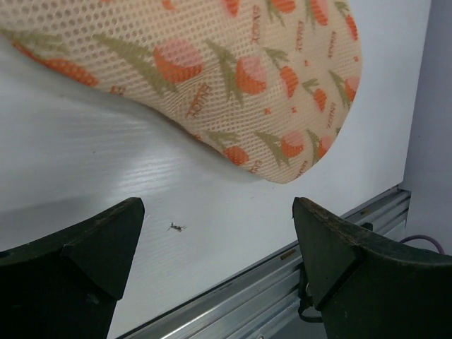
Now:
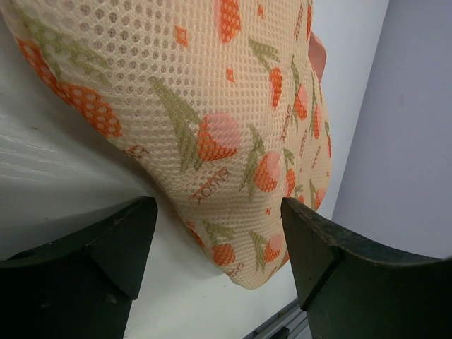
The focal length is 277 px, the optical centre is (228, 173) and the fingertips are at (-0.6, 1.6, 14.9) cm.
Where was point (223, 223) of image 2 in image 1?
[224, 130]
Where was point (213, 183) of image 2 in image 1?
[199, 99]
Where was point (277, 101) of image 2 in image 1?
[236, 7]
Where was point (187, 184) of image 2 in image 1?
[179, 105]
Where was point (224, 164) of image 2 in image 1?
[202, 81]
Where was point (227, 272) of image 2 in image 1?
[247, 170]
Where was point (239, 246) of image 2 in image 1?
[248, 146]
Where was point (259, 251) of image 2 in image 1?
[274, 148]
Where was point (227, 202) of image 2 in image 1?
[220, 112]
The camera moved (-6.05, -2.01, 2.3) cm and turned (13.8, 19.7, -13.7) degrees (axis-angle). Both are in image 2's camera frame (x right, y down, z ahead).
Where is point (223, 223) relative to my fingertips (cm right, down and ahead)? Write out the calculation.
Same point in image 1: (224, 130)
Lens distortion: small
Corrected for the turn = (224, 130) rotated by (-13.8, -19.7, 13.7) degrees = (128, 185)
Shift in x = 128 - 223 = -95 px
Pixels from centre = 128 - 228 = -100 px
Depth = (focal length · move right - pixels from centre · move ahead) / shift = (277 · (-6.05) - (-100) · 2.3) / (-95) = (-1675.85 - (-230)) / (-95) = -1445.85 / (-95) = 15.2 cm
Right of the camera = (x - centre x) · depth / focal length = (223 - 228) · 15.2 / 277 = -0.3 cm
Down from the camera = (y - centre y) · depth / focal length = (223 - 173) · 15.2 / 277 = 2.7 cm
Offset = (right, down, depth) - fingertips = (-0.3, 2.7, 15.2) - (-0.6, 1.6, 14.9) = (0.3, 1.1, 0.3) cm
Between the fingers? yes
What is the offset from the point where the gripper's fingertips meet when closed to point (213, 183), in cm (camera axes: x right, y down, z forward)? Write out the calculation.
Same point in image 1: (199, 99)
Lens distortion: small
Corrected for the turn = (199, 99) rotated by (-13.8, -19.7, 13.7) degrees = (111, 147)
Shift in x = 111 - 213 = -102 px
Pixels from centre = 111 - 228 = -117 px
Depth = (focal length · move right - pixels from centre · move ahead) / shift = (277 · (-6.05) - (-117) · 2.3) / (-102) = (-1675.85 - (-269.1)) / (-102) = -1406.75 / (-102) = 13.8 cm
Right of the camera = (x - centre x) · depth / focal length = (213 - 228) · 13.8 / 277 = -0.7 cm
Down from the camera = (y - centre y) · depth / focal length = (183 - 173) · 13.8 / 277 = 0.5 cm
Offset = (right, down, depth) - fingertips = (-0.7, 0.5, 13.8) - (-0.6, 1.6, 14.9) = (-0.1, -1.1, -1.1) cm
Between the fingers? maybe
